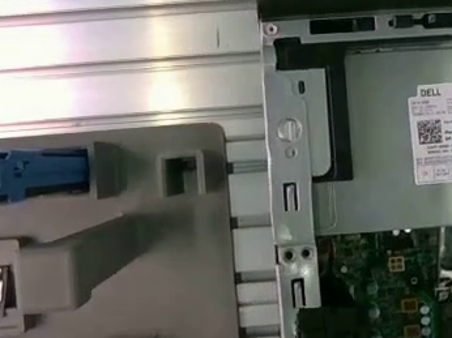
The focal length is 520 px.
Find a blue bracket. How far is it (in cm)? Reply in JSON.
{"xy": [4, 174], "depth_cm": 23.1}
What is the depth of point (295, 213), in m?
0.206
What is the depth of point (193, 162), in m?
0.350
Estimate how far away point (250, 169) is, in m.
0.378
